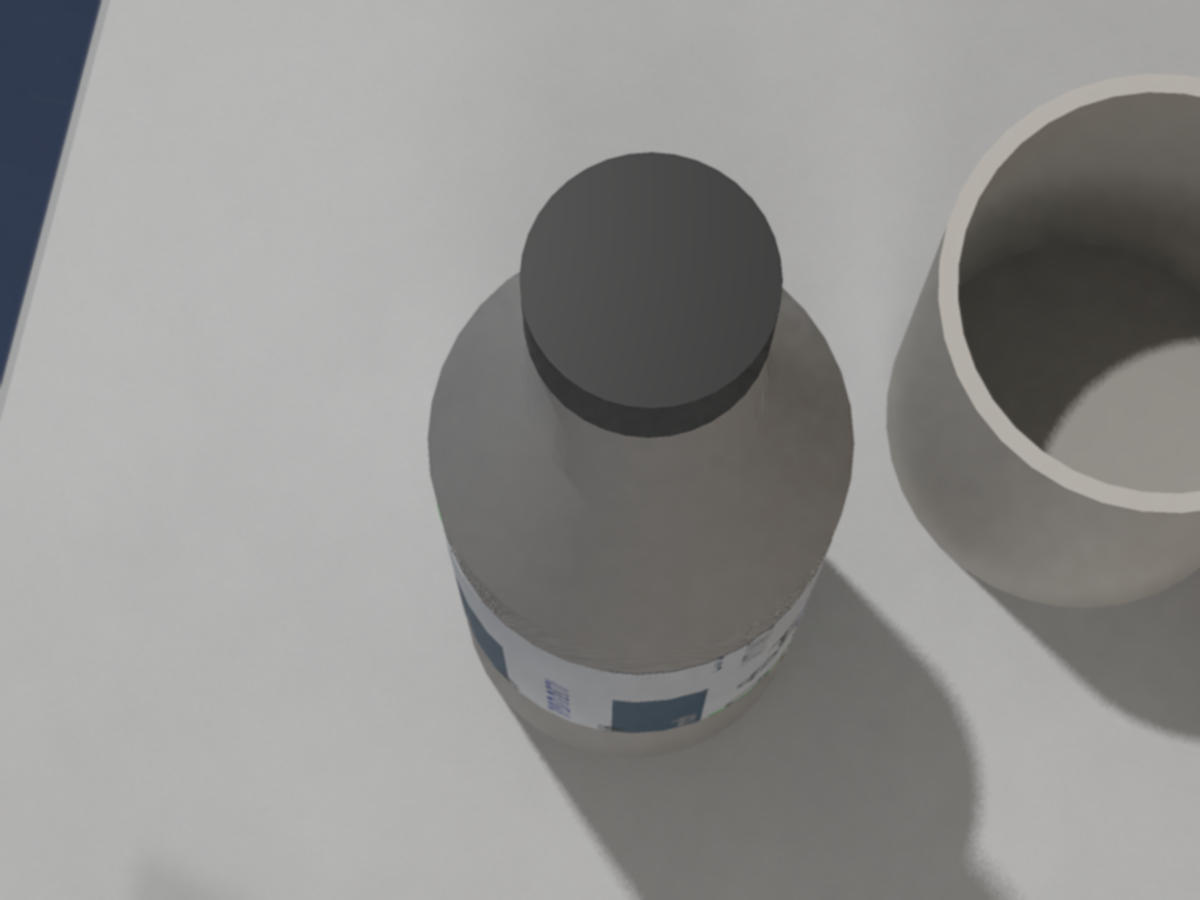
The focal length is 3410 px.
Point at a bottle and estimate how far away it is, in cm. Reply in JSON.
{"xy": [639, 460], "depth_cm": 41.6}
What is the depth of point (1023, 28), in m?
0.64
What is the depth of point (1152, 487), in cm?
61.4
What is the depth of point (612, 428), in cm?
39.9
